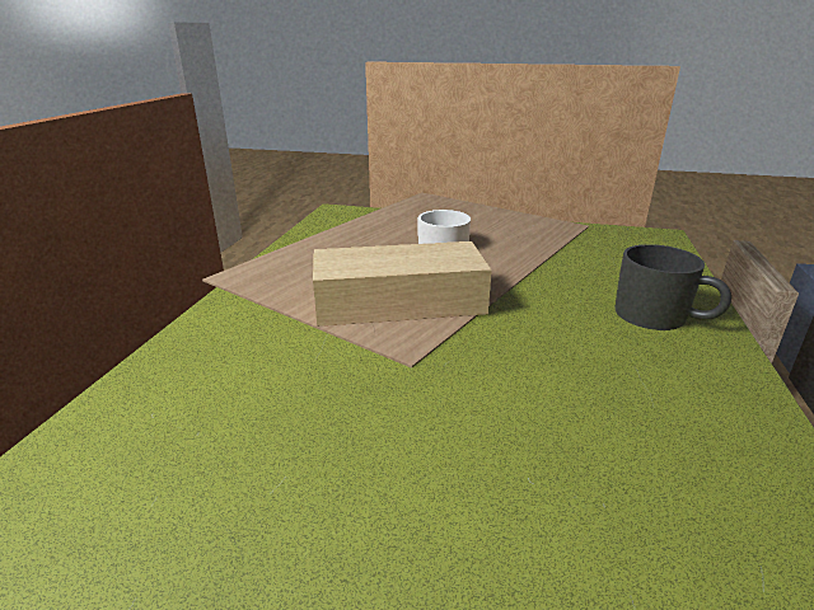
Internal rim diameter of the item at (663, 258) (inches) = 3 inches
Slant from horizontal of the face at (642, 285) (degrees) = 89 deg
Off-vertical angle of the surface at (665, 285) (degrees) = 1 deg
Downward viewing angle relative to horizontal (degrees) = 28 deg
